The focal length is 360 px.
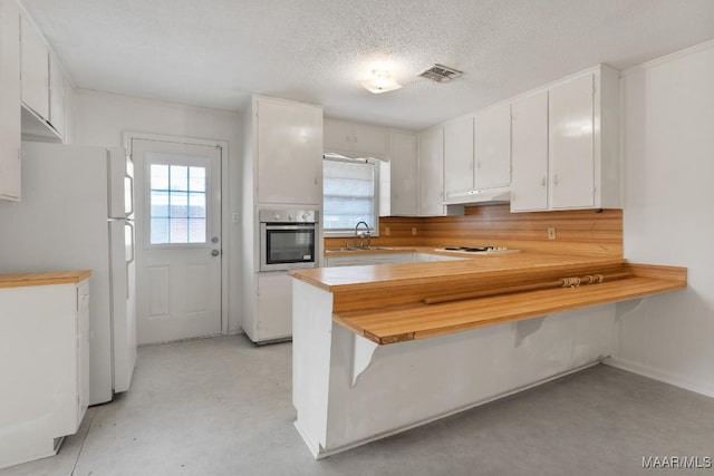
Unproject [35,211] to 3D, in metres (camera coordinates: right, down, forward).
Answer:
(-1.96, -0.16, 2.20)

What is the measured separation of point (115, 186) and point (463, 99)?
3152mm

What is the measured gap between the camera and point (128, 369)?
254 centimetres

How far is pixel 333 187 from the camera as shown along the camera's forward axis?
455 centimetres

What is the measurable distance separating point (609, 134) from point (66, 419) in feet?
13.6

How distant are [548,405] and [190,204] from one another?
3696 millimetres

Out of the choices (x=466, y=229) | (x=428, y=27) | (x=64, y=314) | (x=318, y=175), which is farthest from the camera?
(x=466, y=229)

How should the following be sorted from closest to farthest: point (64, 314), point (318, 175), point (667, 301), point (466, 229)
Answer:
point (64, 314) < point (667, 301) < point (318, 175) < point (466, 229)

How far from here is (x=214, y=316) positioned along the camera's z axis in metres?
4.01

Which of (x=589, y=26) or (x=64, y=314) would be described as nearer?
(x=64, y=314)

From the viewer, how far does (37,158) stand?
221 centimetres

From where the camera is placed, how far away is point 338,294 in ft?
5.54

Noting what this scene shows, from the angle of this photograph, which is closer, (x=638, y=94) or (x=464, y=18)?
(x=464, y=18)

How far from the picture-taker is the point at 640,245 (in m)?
2.90

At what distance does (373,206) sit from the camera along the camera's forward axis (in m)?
4.84

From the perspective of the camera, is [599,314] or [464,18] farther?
[599,314]

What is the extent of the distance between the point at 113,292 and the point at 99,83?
2036 millimetres

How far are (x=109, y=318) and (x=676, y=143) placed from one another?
13.9 ft

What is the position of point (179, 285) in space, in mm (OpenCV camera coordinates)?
(-1890, 509, 3838)

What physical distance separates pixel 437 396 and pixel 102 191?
2489 mm

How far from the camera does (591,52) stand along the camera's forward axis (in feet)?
8.75

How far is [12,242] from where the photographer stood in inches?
84.6

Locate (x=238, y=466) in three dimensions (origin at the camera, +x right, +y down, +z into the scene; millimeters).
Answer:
(-588, 1131, 1788)
